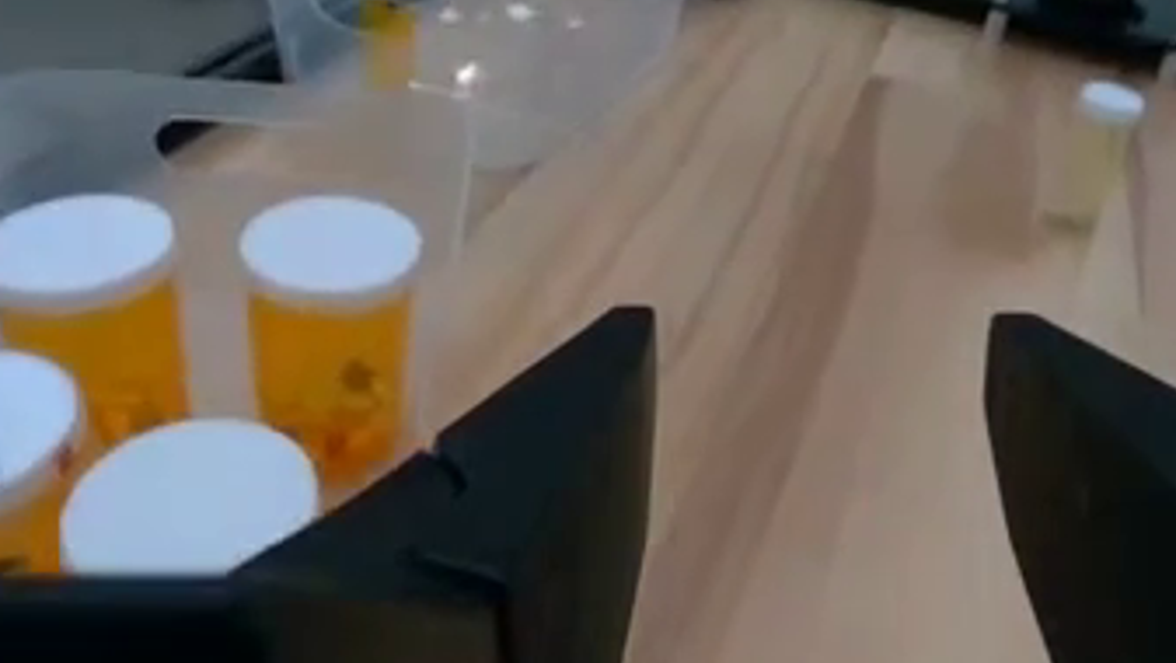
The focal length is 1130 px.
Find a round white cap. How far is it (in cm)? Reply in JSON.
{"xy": [329, 249], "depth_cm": 29.4}
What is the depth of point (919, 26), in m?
0.691
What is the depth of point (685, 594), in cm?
30.5
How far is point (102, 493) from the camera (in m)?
0.216
